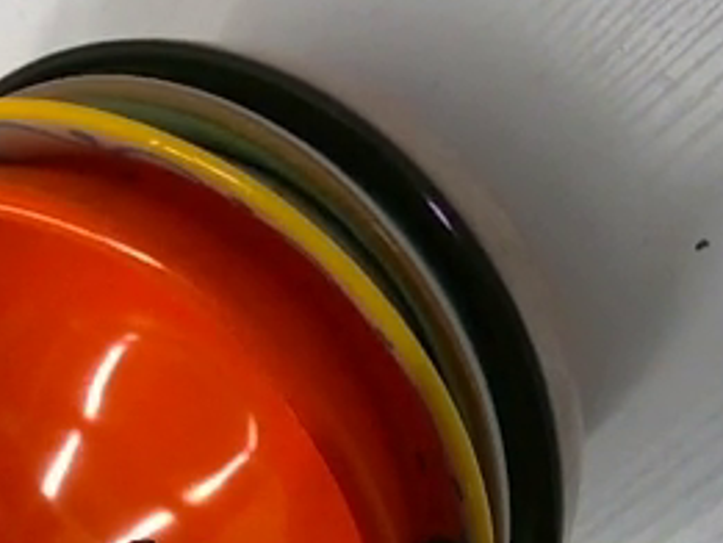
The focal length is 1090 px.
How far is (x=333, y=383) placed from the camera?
5.12 inches

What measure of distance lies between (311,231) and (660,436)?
0.351ft

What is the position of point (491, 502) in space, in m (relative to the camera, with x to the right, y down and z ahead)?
(0.017, 0.031, 0.142)

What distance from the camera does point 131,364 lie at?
0.184m

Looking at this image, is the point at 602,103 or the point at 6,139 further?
the point at 602,103

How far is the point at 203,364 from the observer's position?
7.21 inches

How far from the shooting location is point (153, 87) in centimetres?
15.0

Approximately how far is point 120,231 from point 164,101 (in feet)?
0.084

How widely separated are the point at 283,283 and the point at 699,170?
0.312 ft

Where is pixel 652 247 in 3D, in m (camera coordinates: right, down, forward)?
(0.053, -0.004, 0.203)

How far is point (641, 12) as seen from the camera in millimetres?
195

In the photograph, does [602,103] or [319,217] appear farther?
[602,103]

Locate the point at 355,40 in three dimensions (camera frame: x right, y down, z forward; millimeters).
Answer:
(-1, -44, 218)

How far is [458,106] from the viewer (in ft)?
0.696

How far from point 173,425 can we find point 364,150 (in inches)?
2.61

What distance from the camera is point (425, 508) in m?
0.139

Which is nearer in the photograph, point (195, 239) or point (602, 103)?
point (195, 239)

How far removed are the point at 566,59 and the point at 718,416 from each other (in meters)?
0.071

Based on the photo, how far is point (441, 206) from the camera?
146mm

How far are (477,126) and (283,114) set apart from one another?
0.072m

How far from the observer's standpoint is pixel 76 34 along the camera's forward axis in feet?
0.805
